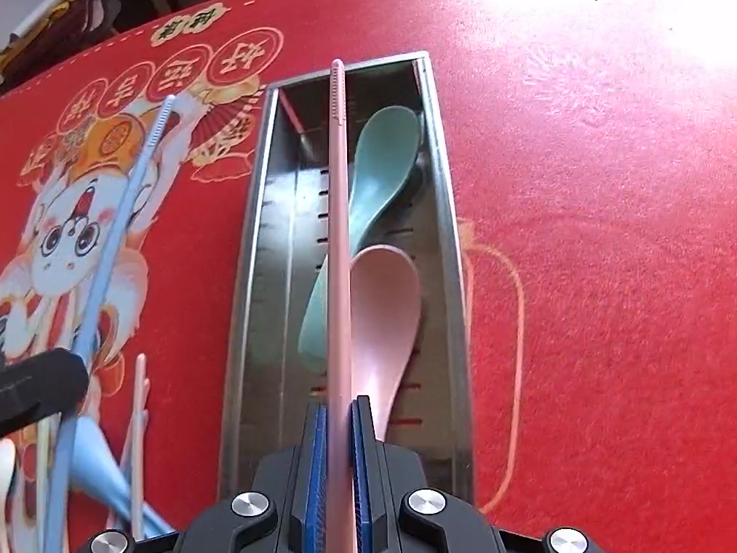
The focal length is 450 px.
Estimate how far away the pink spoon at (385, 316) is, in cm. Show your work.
Actual span ≈ 7.9 cm
Endpoints: (385, 244), (387, 425)
Span in pixels = sqrt((387 - 385)^2 + (425 - 244)^2) = 181 px
Distance from the camera = focal length * actual span / span in pixels = 450 * 7.9 / 181 = 19.6 cm
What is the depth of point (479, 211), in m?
0.220
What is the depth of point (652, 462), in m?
0.151
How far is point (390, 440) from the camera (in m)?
0.191
